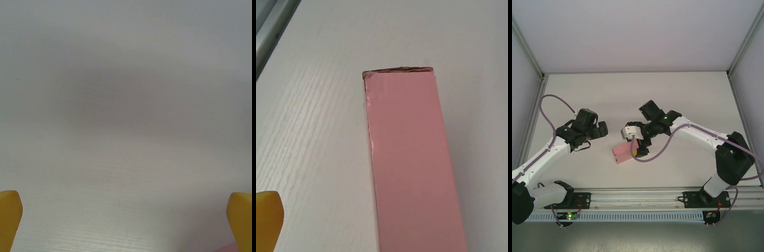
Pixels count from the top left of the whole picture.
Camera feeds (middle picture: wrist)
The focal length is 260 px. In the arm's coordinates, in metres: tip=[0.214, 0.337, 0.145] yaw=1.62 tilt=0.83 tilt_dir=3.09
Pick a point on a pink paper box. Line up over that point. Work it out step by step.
Pink paper box: pixel (410, 171)
Spot straight below the gripper: (407, 203)
Error right in the picture ≈ 0.002 m
Error up in the picture ≈ 0.015 m
Picture right, in the arm's axes = (cos(yaw), sin(yaw)) = (cos(1.62), sin(1.62)) = (-0.049, 0.999)
Picture up, in the arm's axes = (-sin(yaw), cos(yaw)) = (-0.999, -0.049)
Move = error right × picture right + error up × picture up = 0.002 × (-0.049, 0.999) + 0.015 × (-0.999, -0.049) = (-0.015, 0.001) m
New position = tip + move = (0.214, 0.337) + (-0.015, 0.001) = (0.199, 0.338) m
Distance to move = √((-0.015)² + 0.001²) = 0.015 m
Lined up already (within 0.02 m)? 0.015 < 0.02, so yes
